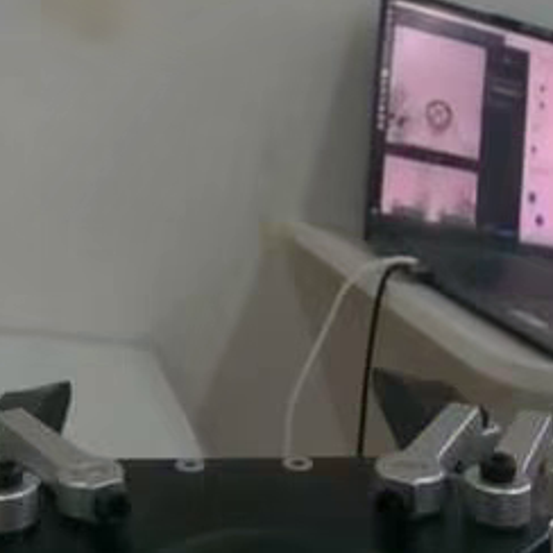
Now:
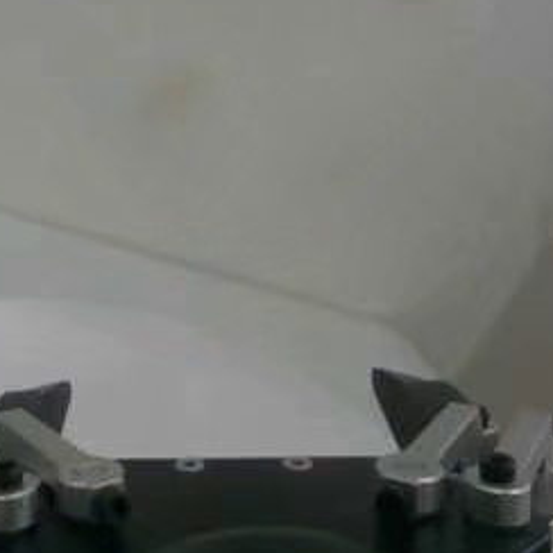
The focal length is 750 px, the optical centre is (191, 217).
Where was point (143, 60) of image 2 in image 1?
out of view
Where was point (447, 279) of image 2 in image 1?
[182, 295]
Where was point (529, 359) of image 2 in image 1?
[272, 353]
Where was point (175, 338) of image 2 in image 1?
out of view
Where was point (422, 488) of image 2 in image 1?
on the gripper
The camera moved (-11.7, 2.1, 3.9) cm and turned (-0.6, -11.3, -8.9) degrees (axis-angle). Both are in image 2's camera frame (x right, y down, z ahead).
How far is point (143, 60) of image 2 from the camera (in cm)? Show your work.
In image 1: out of view, so can't triangulate
Depth by eye ≈ 64.7 cm
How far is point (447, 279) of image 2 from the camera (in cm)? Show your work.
In image 1: (182, 295)
Lens distortion: small
With the camera's turn undone = (182, 295) rotated by (0.6, 11.3, 8.9) degrees = (319, 297)
Parallax in x = 319 − 447 = -128 px
Pixels from centre = 319 − 191 = 128 px
Depth = (focal length × move right − pixels from centre × move ahead) / parallax = (750 × (-11.7) − 128 × 3.9) / (-128) = (-8775 − 499.2) / (-128) = -9274.2 / (-128) = 72.5 cm
